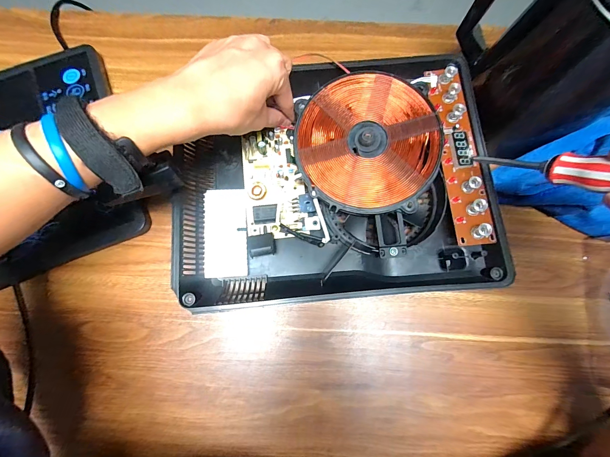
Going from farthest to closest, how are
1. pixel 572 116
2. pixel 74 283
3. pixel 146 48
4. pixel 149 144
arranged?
pixel 146 48 → pixel 74 283 → pixel 572 116 → pixel 149 144

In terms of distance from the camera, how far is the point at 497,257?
30.0 centimetres

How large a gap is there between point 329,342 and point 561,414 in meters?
0.254

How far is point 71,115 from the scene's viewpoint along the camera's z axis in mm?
195

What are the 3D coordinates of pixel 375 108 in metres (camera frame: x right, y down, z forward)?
(0.078, -0.133, 0.318)

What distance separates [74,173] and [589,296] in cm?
53.1

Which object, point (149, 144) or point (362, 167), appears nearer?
point (149, 144)

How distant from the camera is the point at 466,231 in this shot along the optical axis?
0.990 ft

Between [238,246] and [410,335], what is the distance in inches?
8.61

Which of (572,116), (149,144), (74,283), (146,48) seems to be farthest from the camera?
(146,48)

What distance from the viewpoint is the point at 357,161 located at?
313 mm

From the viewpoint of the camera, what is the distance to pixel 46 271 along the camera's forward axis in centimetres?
33.9

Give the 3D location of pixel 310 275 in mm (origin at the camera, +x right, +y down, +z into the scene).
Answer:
(6, 54, 328)

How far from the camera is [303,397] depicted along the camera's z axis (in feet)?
1.018

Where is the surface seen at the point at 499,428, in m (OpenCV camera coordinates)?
(0.208, 0.213, 0.306)

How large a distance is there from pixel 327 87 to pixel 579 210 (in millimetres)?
323

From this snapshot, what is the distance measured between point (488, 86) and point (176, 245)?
39.4cm

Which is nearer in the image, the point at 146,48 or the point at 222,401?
the point at 222,401

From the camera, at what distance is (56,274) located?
34.2 centimetres

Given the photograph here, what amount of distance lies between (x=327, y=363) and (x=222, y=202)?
0.217 meters

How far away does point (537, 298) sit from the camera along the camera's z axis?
336 millimetres

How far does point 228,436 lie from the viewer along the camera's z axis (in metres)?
0.304

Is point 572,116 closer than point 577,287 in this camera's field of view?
Yes
